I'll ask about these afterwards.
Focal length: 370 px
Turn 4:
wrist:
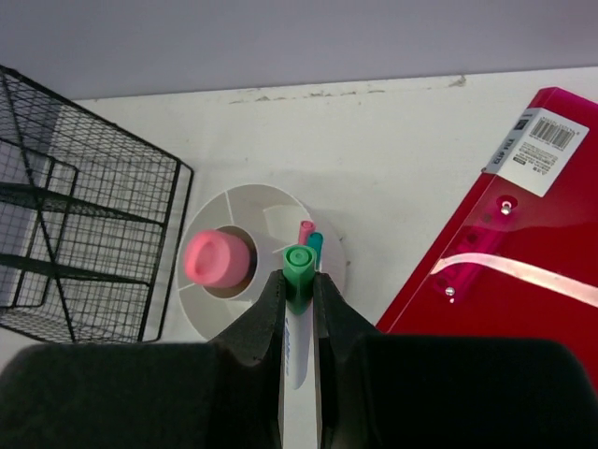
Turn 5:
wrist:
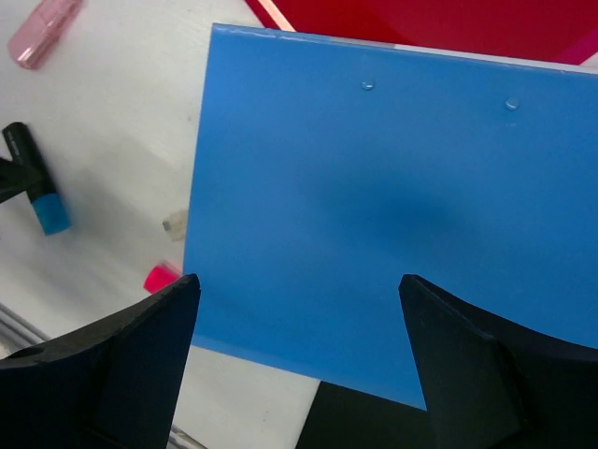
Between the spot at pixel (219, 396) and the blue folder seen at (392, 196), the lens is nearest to the blue folder seen at (392, 196).
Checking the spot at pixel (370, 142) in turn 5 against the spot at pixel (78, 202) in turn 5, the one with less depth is the spot at pixel (370, 142) in turn 5.
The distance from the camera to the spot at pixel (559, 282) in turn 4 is 0.298 m.
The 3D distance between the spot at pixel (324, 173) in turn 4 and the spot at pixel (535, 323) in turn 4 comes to 0.244 m.
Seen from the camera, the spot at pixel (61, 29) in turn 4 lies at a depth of 0.425 m.
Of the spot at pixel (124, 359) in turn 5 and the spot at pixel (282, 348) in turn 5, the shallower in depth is the spot at pixel (124, 359) in turn 5.
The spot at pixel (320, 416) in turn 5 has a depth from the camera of 0.300 m.
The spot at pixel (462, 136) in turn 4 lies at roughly 0.358 m from the camera.
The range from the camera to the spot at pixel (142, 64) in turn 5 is 0.295 m.
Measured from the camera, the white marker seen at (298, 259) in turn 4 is 0.129 m away.
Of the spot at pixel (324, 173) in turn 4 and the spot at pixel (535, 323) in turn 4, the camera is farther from the spot at pixel (324, 173) in turn 4.
